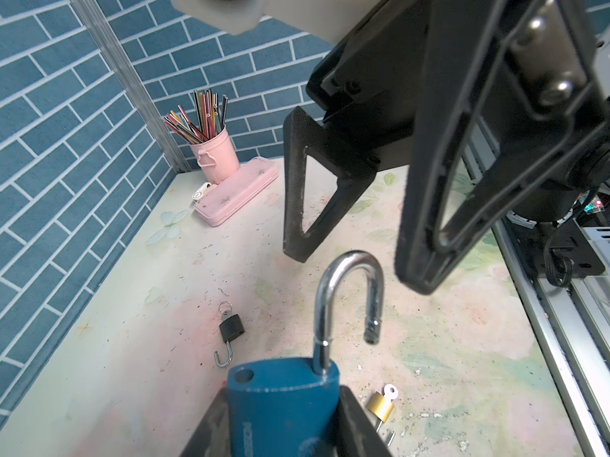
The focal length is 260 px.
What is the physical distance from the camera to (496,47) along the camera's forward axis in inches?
2.79

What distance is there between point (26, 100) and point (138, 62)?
0.262 m

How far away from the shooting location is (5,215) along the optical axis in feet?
1.257

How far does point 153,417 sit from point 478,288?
17.72 inches

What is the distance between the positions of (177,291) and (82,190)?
1.001 ft

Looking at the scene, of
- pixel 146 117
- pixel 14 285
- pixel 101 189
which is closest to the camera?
pixel 14 285

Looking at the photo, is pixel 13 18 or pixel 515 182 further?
pixel 13 18

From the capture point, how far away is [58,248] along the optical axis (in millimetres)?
453

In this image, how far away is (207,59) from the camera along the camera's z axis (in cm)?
59.7

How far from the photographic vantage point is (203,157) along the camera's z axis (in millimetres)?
574

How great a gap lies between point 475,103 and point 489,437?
30.3cm

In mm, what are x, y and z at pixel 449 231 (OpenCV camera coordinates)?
(46, 1, 87)

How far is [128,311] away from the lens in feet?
1.418

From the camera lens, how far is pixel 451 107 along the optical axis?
7.1 cm

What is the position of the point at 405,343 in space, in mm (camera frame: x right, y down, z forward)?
(120, 131, 312)

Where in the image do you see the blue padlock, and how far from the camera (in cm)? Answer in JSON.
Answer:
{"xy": [280, 408], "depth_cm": 7.5}

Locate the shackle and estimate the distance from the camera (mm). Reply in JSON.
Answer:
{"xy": [351, 256], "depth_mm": 85}

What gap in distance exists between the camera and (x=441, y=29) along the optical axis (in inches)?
2.99

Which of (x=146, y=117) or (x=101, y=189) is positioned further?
(x=146, y=117)
